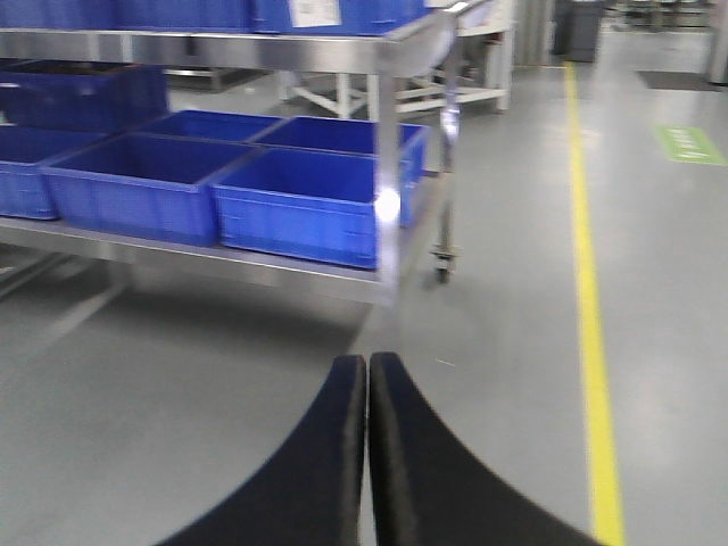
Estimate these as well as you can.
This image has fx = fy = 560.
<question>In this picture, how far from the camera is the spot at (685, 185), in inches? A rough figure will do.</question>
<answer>106 inches, roughly.</answer>
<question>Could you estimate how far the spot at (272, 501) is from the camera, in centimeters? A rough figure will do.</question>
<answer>Approximately 7 centimeters.</answer>
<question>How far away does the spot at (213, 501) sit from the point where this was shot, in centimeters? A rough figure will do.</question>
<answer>Maybe 119 centimeters.</answer>
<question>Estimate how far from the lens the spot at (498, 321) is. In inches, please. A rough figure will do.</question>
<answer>Close to 68 inches.</answer>
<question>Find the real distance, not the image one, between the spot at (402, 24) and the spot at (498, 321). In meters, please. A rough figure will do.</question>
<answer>I get 0.94 meters.</answer>
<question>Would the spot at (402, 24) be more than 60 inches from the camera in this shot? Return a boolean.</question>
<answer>False</answer>
